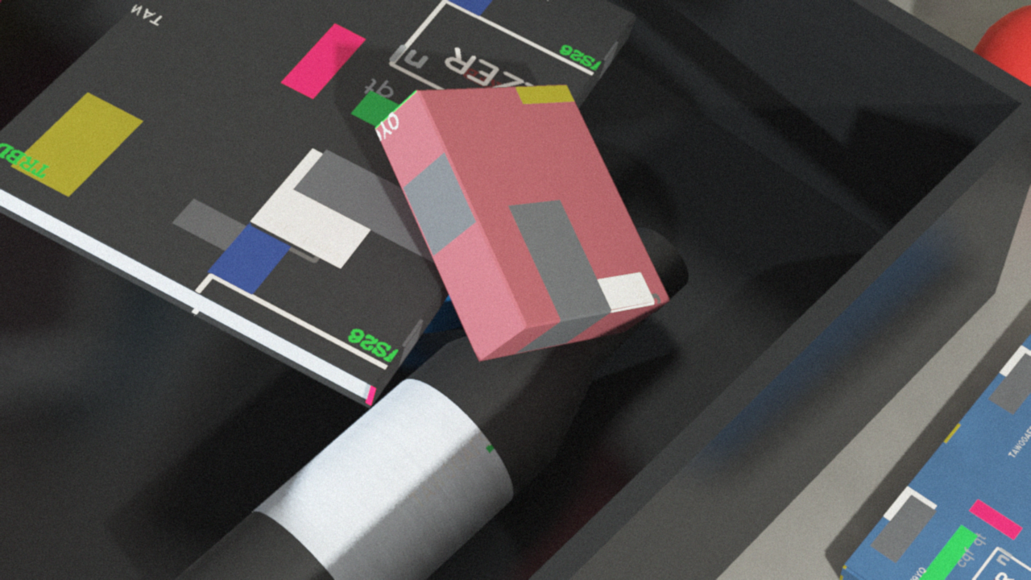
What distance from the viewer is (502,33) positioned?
71.5 centimetres

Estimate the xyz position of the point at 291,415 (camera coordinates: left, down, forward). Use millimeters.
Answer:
(90, 50, 707)

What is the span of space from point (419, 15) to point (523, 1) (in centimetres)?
4.8

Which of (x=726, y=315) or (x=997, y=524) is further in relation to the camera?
(x=726, y=315)

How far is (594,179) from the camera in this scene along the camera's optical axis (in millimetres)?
651

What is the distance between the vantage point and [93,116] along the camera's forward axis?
633mm

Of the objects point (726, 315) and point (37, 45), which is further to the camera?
point (37, 45)

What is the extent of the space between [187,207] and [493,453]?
0.140 meters

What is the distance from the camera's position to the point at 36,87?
0.813 meters

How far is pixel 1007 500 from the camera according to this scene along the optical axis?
26.16 inches

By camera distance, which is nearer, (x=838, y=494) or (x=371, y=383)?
(x=371, y=383)

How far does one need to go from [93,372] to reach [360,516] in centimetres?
16.7

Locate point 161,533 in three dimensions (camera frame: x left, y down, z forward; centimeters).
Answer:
(13.6, 9.4, 67.9)

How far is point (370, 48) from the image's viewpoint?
27.20 inches

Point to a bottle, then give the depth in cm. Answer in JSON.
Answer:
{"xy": [424, 462], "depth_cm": 62.6}

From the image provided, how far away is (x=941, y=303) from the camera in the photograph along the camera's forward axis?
2.219 ft

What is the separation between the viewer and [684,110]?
0.791 m

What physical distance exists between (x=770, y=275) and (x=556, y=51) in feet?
0.424
